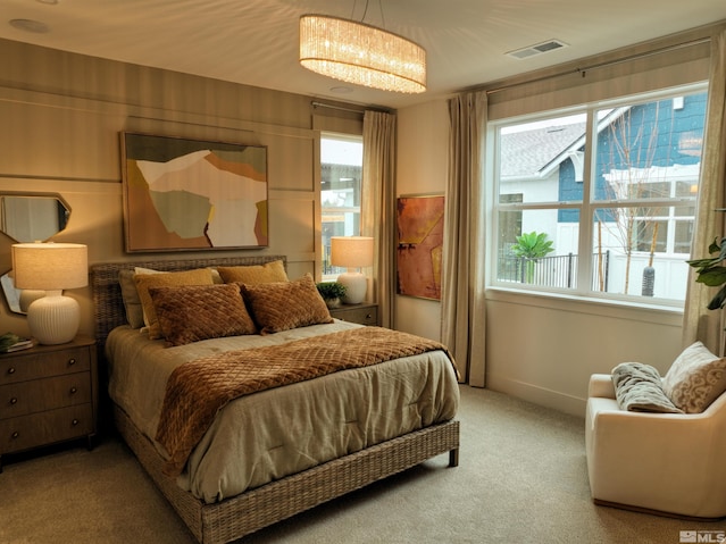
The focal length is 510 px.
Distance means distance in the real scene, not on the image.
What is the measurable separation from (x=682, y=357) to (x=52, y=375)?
3.63 meters

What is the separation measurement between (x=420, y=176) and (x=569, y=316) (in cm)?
193

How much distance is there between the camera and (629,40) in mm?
3260

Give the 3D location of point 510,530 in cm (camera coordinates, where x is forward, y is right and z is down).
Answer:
(237, 69, 121)

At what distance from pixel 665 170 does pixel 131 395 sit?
3709 mm

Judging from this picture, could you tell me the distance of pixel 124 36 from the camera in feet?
10.4

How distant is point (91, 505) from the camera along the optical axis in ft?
8.47

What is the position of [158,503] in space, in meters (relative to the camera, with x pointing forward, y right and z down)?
(2.61, -1.05, 1.19)

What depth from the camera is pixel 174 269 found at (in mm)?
3883

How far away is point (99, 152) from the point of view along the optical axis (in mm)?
3566

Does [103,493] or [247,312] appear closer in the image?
[103,493]

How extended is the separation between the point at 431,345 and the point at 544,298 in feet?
4.67

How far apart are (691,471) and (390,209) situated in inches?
134

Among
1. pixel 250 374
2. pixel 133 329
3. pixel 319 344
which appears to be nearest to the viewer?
pixel 250 374

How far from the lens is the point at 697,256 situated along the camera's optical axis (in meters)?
3.05

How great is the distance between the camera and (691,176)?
328 cm

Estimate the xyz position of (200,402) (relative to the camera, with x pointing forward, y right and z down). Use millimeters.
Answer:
(2214, -710, 571)

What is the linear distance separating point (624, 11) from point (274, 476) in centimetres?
305

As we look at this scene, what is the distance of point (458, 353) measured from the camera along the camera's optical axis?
4478 millimetres

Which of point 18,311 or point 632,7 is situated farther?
point 18,311

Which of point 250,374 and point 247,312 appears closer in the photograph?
point 250,374

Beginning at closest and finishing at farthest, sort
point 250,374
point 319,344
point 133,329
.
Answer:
point 250,374 → point 319,344 → point 133,329

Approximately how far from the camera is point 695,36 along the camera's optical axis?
122 inches
